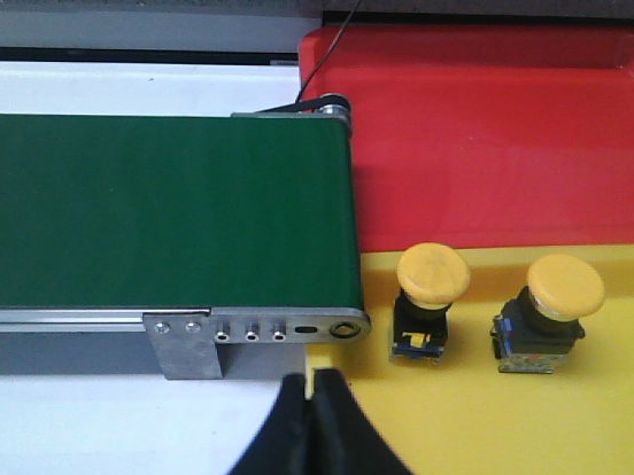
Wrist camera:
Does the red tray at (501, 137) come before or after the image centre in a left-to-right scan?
After.
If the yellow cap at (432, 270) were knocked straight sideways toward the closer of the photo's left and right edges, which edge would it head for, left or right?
Right.
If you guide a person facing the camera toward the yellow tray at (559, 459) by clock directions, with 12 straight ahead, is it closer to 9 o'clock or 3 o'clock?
9 o'clock.
